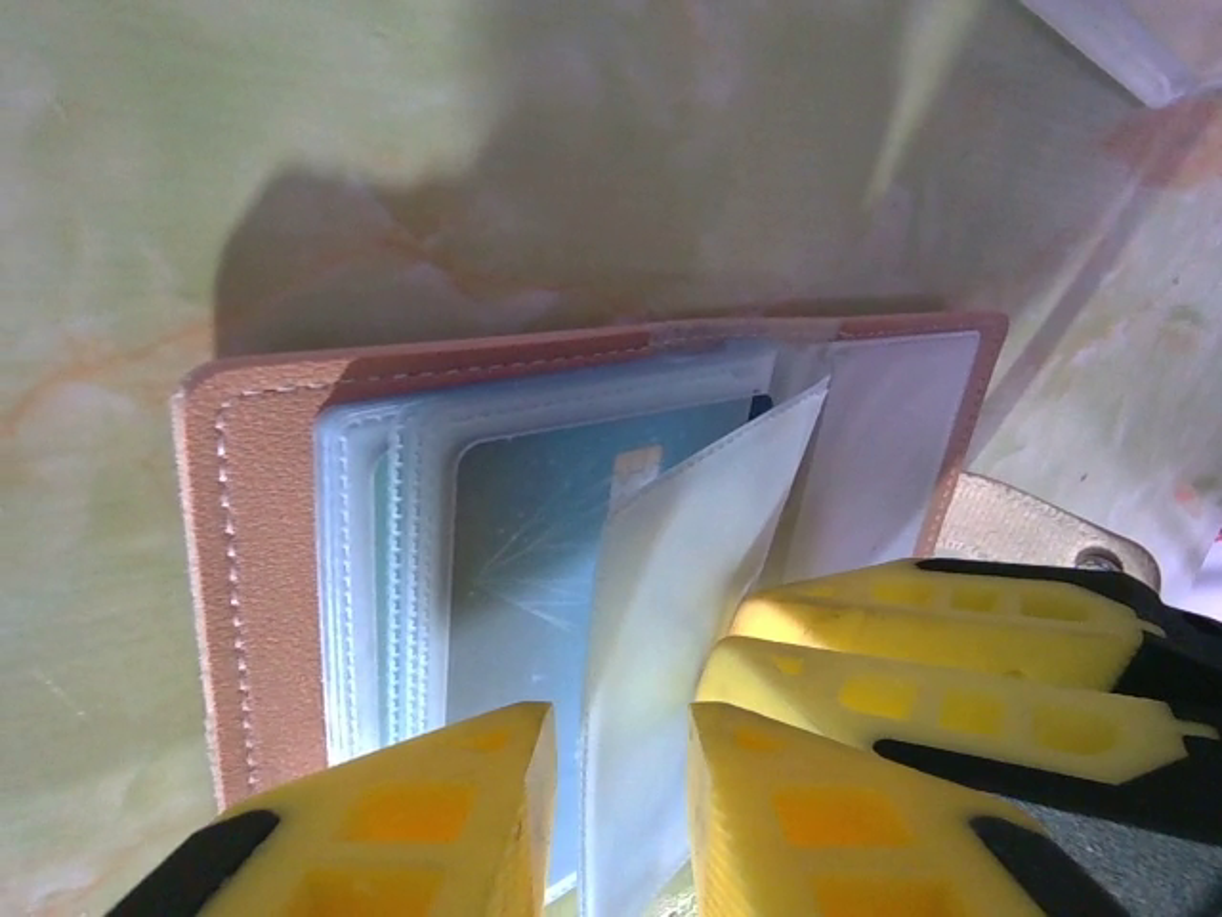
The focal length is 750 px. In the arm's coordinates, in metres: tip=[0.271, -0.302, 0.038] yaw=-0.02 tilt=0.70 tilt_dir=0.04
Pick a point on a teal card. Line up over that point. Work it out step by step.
Teal card: at (533, 574)
Going straight down, the gripper lands at: (598, 673)
Offset right in the image ≈ -0.004 m
Offset up in the image ≈ 0.013 m
Image right, in the arm's axes = (cos(yaw), sin(yaw)) = (cos(-0.02), sin(-0.02)) = (1.000, -0.020)
Image up, in the arm's axes = (-sin(yaw), cos(yaw)) = (0.020, 1.000)
Move = offset right × image right + offset up × image up = -0.004 × (1.000, -0.020) + 0.013 × (0.020, 1.000) = (-0.004, 0.013) m
Target = tip + move = (0.271, -0.302) + (-0.004, 0.013) = (0.267, -0.289) m
Distance to move = √((-0.004)² + 0.013²) = 0.014 m
Lined up to begin with (within 0.02 m)? 0.014 < 0.02, so yes
